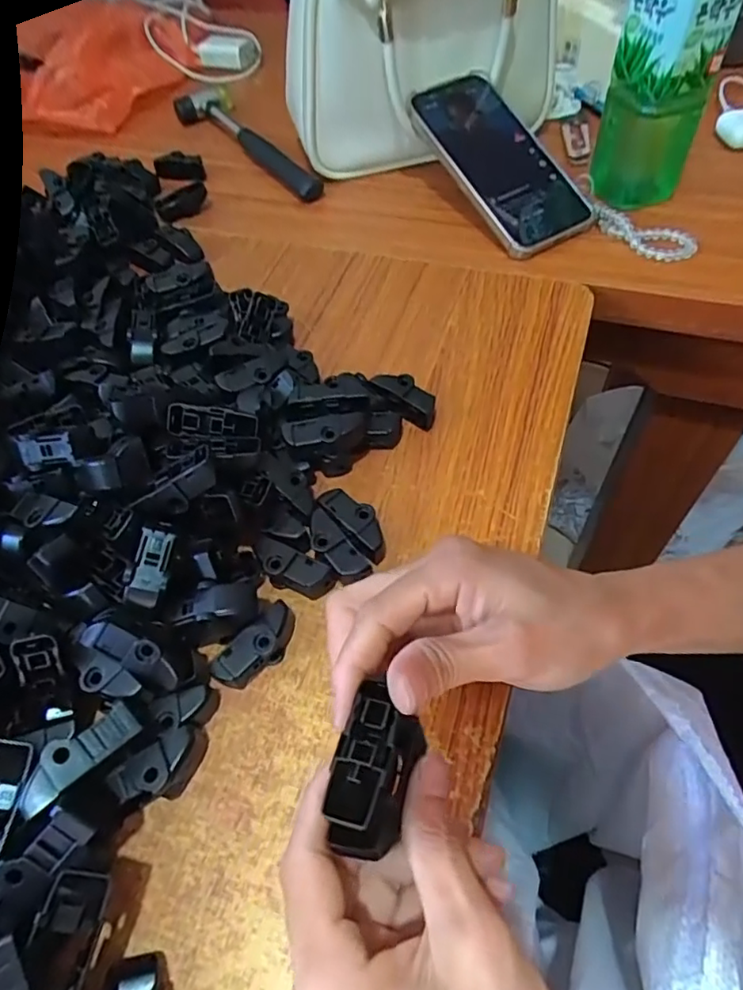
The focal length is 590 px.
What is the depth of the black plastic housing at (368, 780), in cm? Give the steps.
Opposite edges: (385, 681), (335, 854)
Physical span across the line of sight ≈ 6.0 cm
Apparent span = √((385 − 335)² + (854 − 681)²) = 180 px
Distance = focal length × physical span ÷ apparent span = 590 × 6.0 ÷ 180 = 19.7 cm
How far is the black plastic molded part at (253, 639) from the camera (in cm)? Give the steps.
Opposite edges: (289, 608), (222, 684)
Physical span across the line of sight ≈ 5.0 cm
Apparent span = √((289 − 222)² + (684 − 608)²) = 101 px
Distance = focal length × physical span ÷ apparent span = 590 × 5.0 ÷ 101 = 29.2 cm
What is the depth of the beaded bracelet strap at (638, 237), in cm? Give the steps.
Opposite edges: (594, 216), (697, 252)
Physical span across the line of sight ≈ 8.5 cm
Apparent span = √((697 − 594)² + (252 − 216)²) = 109 px
Distance = focal length × physical span ÷ apparent span = 590 × 8.5 ÷ 109 = 46.0 cm
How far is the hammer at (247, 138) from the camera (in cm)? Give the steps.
Opposite edges: (177, 97), (324, 191)
Physical span across the line of sight ≈ 17.3 cm
Apparent span = √((324 − 177)² + (191 − 97)²) = 174 px
Distance = focal length × physical span ÷ apparent span = 590 × 17.3 ÷ 174 = 58.7 cm
